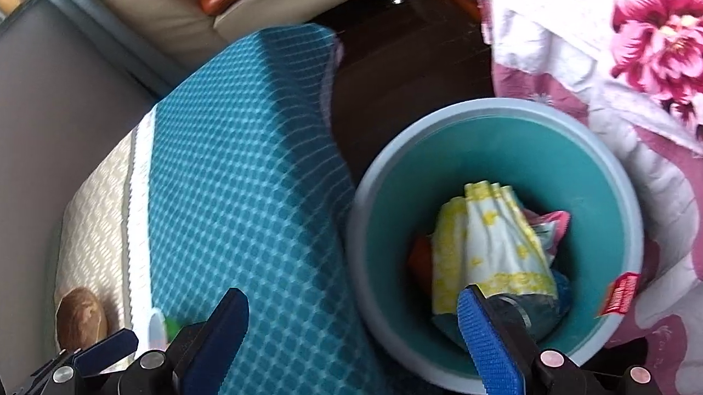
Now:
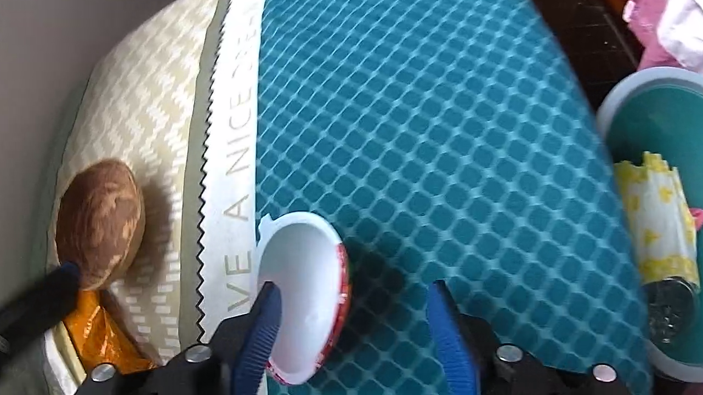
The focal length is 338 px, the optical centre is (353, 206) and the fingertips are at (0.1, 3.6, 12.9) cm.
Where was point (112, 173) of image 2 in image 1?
[84, 295]
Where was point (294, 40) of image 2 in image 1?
[162, 195]
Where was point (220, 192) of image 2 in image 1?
[138, 300]
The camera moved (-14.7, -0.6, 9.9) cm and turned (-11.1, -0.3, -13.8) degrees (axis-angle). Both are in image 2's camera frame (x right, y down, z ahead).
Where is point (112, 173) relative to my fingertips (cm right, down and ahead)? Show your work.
In image 1: (84, 295)
Lens distortion: too large to triangulate
Estimated depth ≈ 21.8 cm
Right of the camera ≈ -19.2 cm
Down from the camera ≈ -2.6 cm
Offset = (right, down, depth) - fingertips = (-19.2, -2.6, 21.8) - (0.1, 3.6, 12.9) = (-19.3, -6.2, 8.9) cm
Is that point where the fingertips would close? no
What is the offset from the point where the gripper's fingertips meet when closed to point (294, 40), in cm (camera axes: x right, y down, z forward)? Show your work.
In image 1: (162, 195)
Lens distortion: too large to triangulate
Estimated depth ≈ 21.3 cm
Right of the camera ≈ -4.1 cm
Down from the camera ≈ -11.6 cm
Offset = (right, down, depth) - fingertips = (-4.1, -11.6, 21.3) - (0.1, 3.6, 12.9) = (-4.2, -15.2, 8.4) cm
Is that point where the fingertips would close? no
